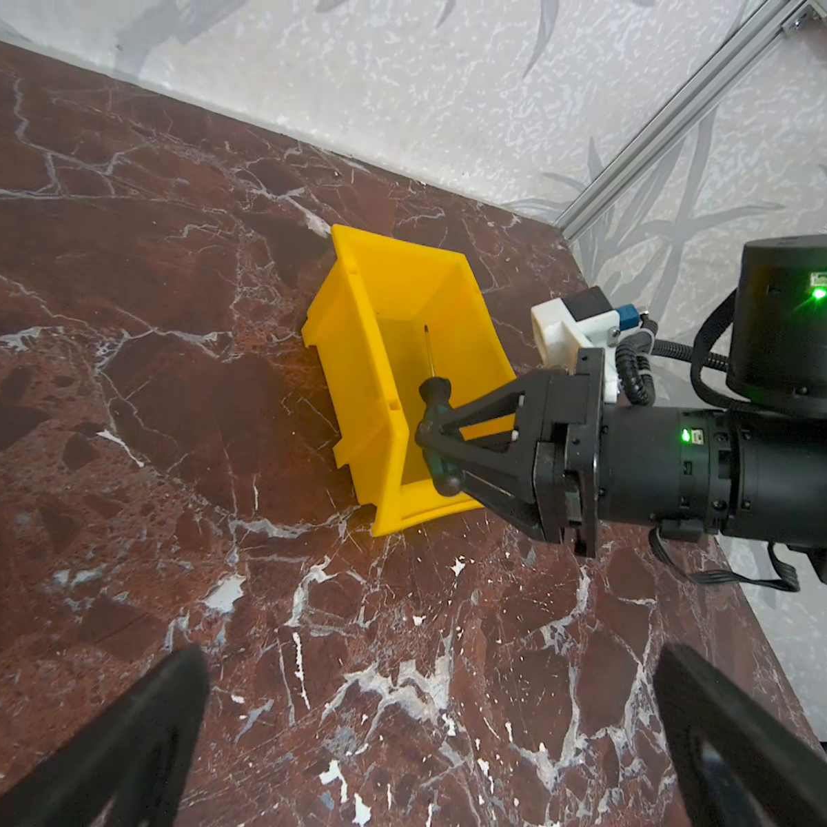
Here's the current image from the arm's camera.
To center on the yellow bin located at (x=364, y=335), the arm must translate left.
The forward offset of the yellow bin located at (x=364, y=335) from the gripper's fingertips along the approach axis is 20.1 cm.
